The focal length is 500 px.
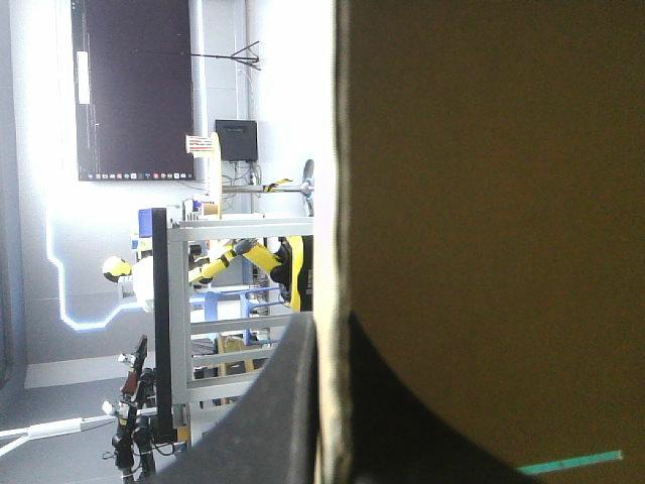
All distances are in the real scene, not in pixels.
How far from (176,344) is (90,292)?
516.4 centimetres

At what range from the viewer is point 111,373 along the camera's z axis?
640.1 cm

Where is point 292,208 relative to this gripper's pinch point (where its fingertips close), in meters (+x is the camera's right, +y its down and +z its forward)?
(-0.257, -0.121, 4.798)

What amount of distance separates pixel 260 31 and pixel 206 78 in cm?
94.5

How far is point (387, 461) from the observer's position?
0.062 metres

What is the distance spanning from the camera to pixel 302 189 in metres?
4.557

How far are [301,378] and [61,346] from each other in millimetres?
7269

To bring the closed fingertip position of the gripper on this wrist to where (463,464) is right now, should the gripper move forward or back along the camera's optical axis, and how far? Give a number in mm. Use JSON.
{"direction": "back", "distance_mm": 60}

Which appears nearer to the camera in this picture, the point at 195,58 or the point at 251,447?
the point at 251,447

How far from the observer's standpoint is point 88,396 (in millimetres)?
5854

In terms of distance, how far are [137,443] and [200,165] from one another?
195.48 inches

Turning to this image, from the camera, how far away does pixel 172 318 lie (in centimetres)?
182.0

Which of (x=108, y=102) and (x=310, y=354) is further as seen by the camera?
(x=108, y=102)

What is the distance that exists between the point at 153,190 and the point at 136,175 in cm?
27.5

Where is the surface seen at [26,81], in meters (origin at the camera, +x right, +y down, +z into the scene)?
(-3.413, -1.593, 5.893)

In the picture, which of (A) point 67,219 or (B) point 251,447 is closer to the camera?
(B) point 251,447

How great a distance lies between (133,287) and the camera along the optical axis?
2560mm

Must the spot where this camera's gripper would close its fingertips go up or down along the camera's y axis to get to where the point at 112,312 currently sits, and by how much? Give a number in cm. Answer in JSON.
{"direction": "down", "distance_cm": 120.1}

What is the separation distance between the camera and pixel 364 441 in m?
0.067

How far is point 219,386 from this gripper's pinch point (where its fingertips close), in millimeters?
1965

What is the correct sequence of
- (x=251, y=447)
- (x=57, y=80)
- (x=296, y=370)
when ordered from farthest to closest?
(x=57, y=80) → (x=296, y=370) → (x=251, y=447)

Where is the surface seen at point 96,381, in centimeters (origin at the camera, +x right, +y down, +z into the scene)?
(-275.7, 204.3, 624.4)

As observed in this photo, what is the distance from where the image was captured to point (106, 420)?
7.132 ft

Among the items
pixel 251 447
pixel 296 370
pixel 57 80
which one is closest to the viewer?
pixel 251 447

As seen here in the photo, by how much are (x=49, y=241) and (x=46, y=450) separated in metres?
2.615

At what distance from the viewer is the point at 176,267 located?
182.7 cm

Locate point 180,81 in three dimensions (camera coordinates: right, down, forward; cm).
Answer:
(-176.7, -174.9, 643.2)
